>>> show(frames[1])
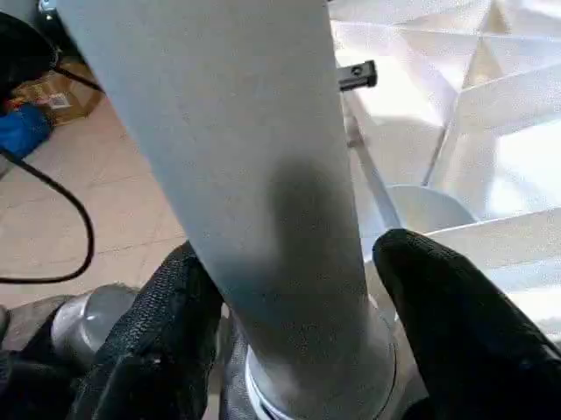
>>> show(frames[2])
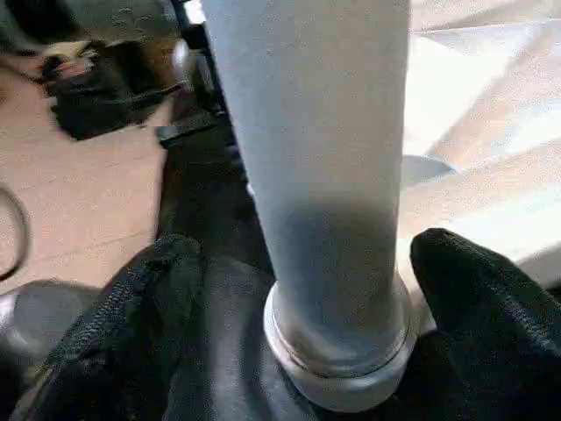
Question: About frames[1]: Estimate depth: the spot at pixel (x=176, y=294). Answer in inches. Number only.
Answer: 3.0

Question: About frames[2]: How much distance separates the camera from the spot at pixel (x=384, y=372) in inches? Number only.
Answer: 4.5

